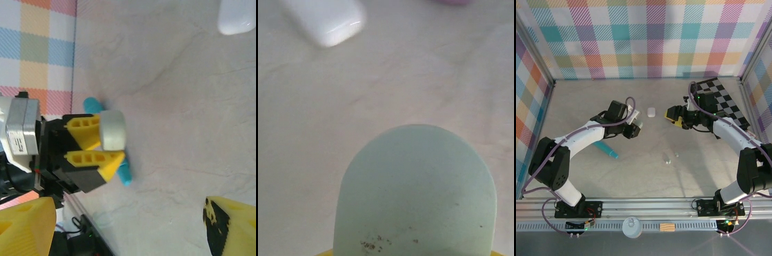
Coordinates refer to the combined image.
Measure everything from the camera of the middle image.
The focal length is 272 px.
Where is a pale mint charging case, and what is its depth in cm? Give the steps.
Pixel: (415, 217)
Endpoints: (334, 226), (494, 226)
Apparent size = 494 - 334 = 160 px
True size ≈ 4.0 cm
Depth = focal length * true size / apparent size = 272 * 4.0 / 160 = 6.8 cm
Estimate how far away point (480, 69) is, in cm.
22.5
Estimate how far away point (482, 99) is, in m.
0.22
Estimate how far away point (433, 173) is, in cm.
6.4
